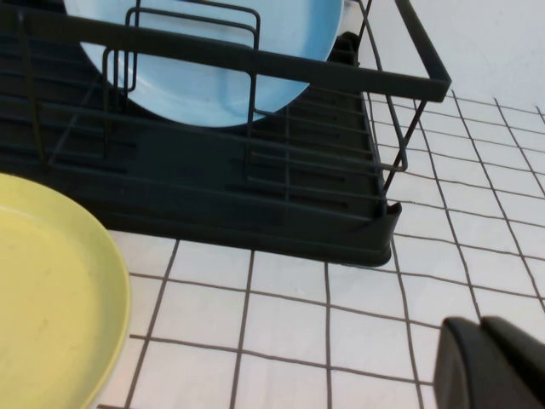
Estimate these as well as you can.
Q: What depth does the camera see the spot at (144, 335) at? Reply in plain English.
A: Seen from the camera, the spot at (144, 335) lies at a depth of 26.8 centimeters.
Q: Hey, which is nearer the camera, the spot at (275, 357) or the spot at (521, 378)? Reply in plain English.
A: Checking the spot at (275, 357) against the spot at (521, 378), the one with less depth is the spot at (521, 378).
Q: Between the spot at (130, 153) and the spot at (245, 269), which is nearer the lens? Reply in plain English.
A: Between the spot at (245, 269) and the spot at (130, 153), the one more in the foreground is the spot at (245, 269).
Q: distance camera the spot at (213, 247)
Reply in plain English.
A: The spot at (213, 247) lies at roughly 32.0 centimeters from the camera.
